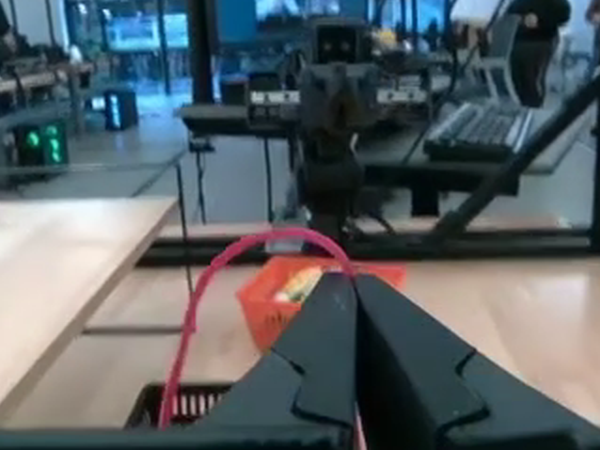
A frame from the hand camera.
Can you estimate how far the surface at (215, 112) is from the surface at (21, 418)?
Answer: 869 millimeters
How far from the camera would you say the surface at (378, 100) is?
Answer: 609 millimeters
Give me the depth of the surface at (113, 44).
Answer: 4291 millimeters
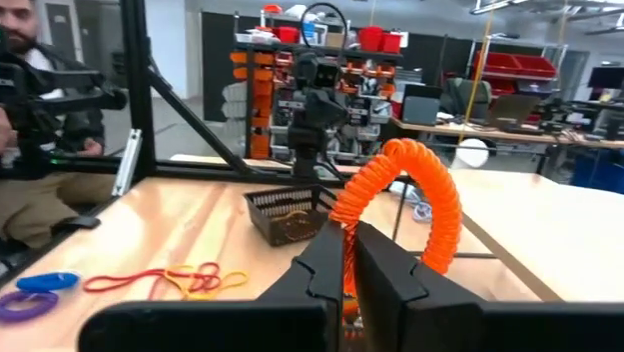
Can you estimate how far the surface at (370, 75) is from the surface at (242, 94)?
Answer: 1056 millimeters
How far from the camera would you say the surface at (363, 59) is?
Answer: 2126 millimeters
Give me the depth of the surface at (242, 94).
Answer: 2602 millimeters
